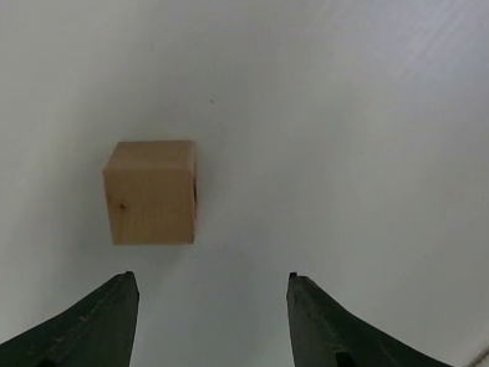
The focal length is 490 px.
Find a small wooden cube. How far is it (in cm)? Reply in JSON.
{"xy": [148, 177], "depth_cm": 16.3}
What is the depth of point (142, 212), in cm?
16.8
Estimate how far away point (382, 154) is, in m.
0.192
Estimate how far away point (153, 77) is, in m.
0.176
